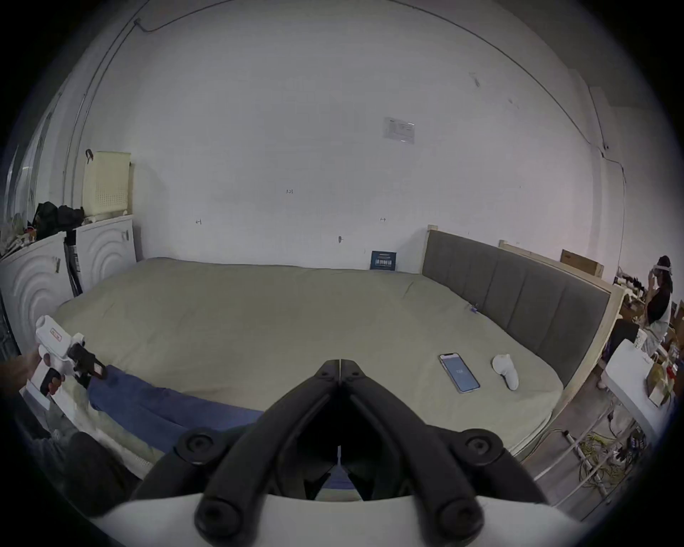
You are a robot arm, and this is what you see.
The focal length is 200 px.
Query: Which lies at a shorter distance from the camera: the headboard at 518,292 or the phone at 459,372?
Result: the phone
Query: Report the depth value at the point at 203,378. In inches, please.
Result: 13.7 in
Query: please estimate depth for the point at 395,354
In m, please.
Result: 0.525 m
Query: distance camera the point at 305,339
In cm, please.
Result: 55.5 cm
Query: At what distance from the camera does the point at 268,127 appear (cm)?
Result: 100.1 cm
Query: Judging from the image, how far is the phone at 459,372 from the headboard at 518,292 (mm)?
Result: 388 mm
